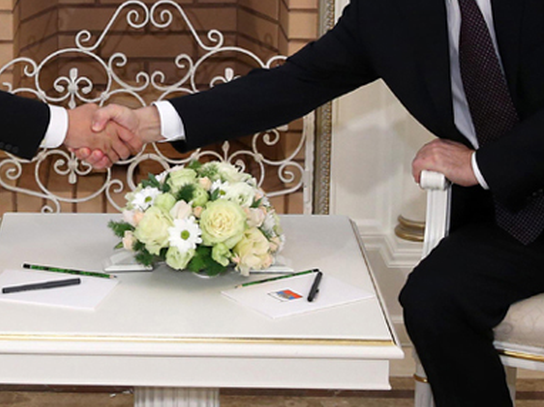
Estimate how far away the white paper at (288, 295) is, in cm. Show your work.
Edge pixels: (222, 292), (372, 296)
Actual span across the line of sight: about 27.3 cm
Apparent span = sqrt((372 - 222)^2 + (296 - 292)^2) = 150 px
Focal length: about 1150 px
Distance = focal length * actual span / apparent span = 1150 * 27.3 / 150 = 209.3 cm
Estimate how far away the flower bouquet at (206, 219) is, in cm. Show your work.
Edge pixels: (109, 224), (280, 225)
Actual span across the line of sight: about 32.0 cm
Apparent span = sqrt((280 - 109)^2 + (225 - 224)^2) = 171 px
Distance = focal length * actual span / apparent span = 1150 * 32.0 / 171 = 215.2 cm
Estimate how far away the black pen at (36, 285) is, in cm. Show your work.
Edge pixels: (1, 291), (81, 280)
Actual span across the line of sight: about 15.0 cm
Apparent span = sqrt((81 - 1)^2 + (291 - 280)^2) = 81 px
Distance = focal length * actual span / apparent span = 1150 * 15.0 / 81 = 213.0 cm
